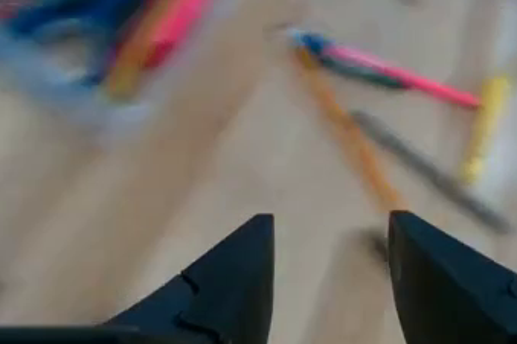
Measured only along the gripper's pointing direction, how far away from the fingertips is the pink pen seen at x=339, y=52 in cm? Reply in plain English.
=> Around 25.7 centimetres forward.
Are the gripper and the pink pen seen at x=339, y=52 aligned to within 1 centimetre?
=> no
